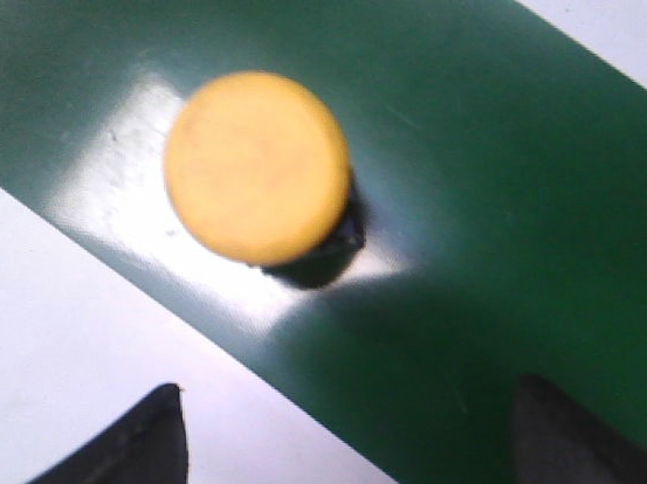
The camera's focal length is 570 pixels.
Can you estimate how wide the yellow button seen at (259, 168) actually is? Use a full sentence.
Answer:
From the image, the width of the yellow button seen at (259, 168) is estimated at 0.03 meters.
The yellow button seen at (259, 168) — depth? Use a full sentence.
Answer:
Looking through the camera, the yellow button seen at (259, 168) is about 0.10 meters away.
